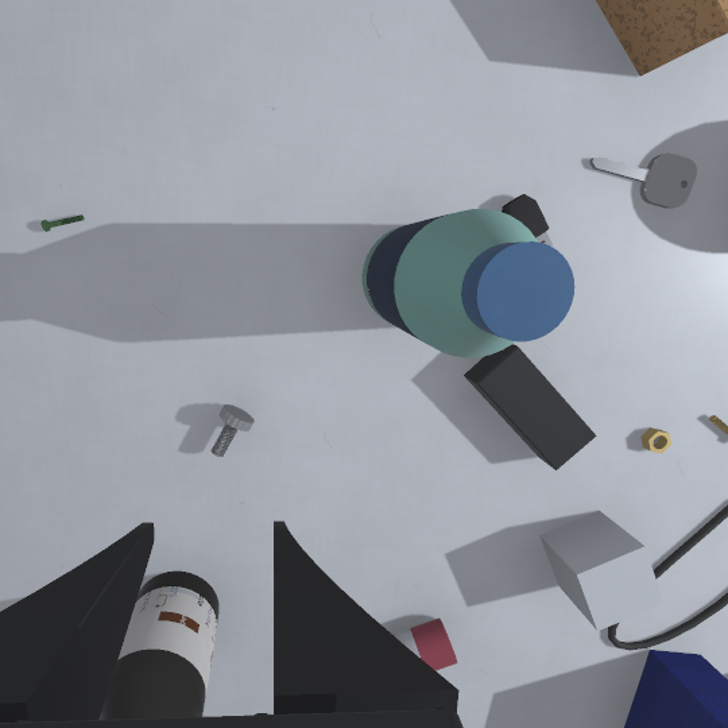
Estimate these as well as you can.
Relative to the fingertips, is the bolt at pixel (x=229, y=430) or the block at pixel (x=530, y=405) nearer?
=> The bolt.
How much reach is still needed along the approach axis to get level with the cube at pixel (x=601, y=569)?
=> 3.6 inches.
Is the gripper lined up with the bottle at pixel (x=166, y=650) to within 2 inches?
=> No.
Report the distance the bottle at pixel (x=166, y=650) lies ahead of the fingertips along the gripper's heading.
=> 2.8 inches.
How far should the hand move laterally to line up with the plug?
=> Right: 6.0 inches.
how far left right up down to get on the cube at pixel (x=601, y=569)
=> Right: 7.8 inches, then down: 3.3 inches.
